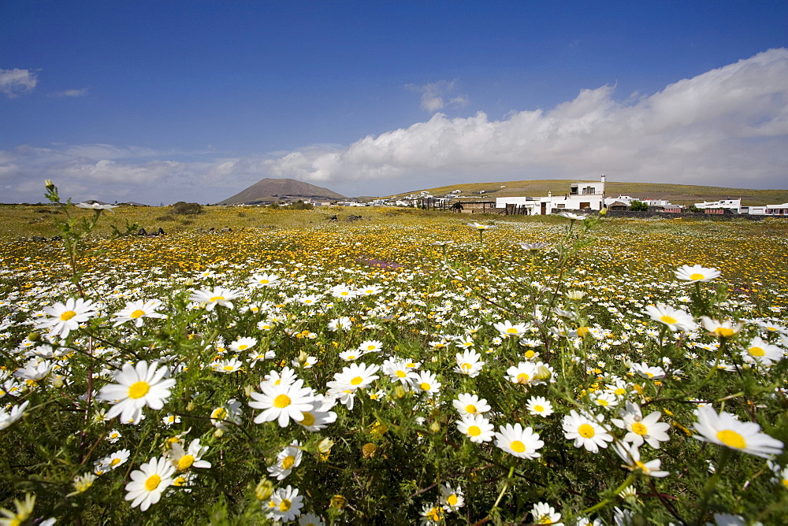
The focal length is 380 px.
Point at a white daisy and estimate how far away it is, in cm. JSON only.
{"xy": [137, 390], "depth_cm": 24.4}
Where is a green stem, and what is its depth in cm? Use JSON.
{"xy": [614, 495], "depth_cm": 23.4}
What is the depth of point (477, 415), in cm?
25.6
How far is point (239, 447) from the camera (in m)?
0.26
